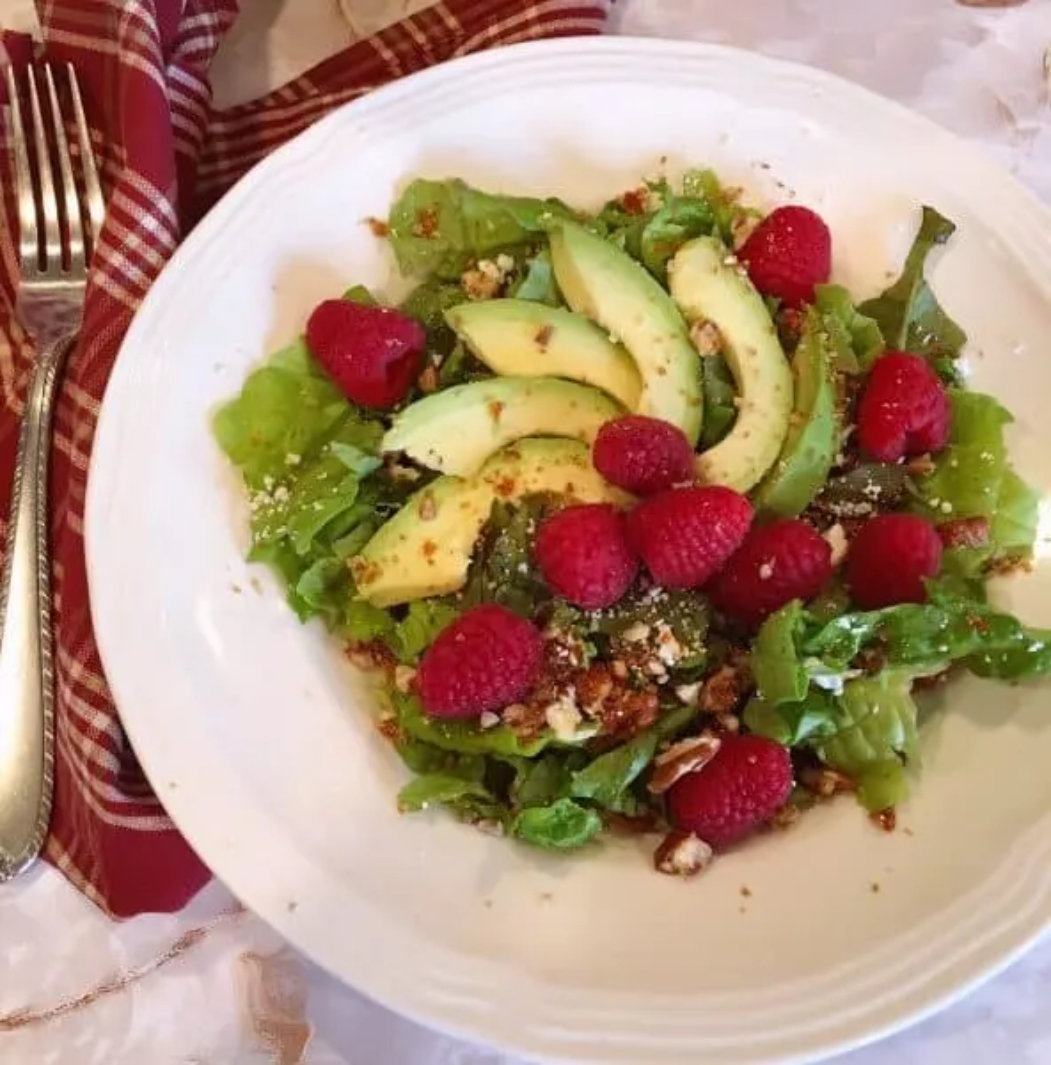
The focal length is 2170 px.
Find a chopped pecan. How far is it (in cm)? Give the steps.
Position in the image: (682, 760)
Opposite edges: (648, 785), (718, 737)
Span in the image = sqrt((718 - 648)^2 + (785 - 737)^2) = 85 px
True span ≈ 1.7 cm
Depth = focal length * true span / span in the image = 2170 * 1.7 / 85 = 43.4 cm
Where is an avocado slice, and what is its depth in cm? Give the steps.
Position in the image: (464, 513)
Opposite edges: (357, 584), (588, 449)
Span in the image = sqrt((588 - 357)^2 + (584 - 449)^2) = 268 px
True span ≈ 5.6 cm
Depth = focal length * true span / span in the image = 2170 * 5.6 / 268 = 45.3 cm
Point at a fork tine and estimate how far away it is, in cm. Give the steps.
Position in the image: (66, 180)
Opposite edges: (48, 64), (80, 272)
Span in the image = sqrt((80 - 48)^2 + (272 - 64)^2) = 210 px
True span ≈ 4.9 cm
Depth = focal length * true span / span in the image = 2170 * 4.9 / 210 = 50.6 cm
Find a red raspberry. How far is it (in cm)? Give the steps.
Position in the image: (480, 662)
Opposite edges: (421, 702), (537, 629)
Span in the image = sqrt((537 - 421)^2 + (702 - 629)^2) = 137 px
True span ≈ 2.7 cm
Depth = focal length * true span / span in the image = 2170 * 2.7 / 137 = 42.8 cm
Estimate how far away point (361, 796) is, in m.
0.44
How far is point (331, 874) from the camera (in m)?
0.43
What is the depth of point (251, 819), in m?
0.43
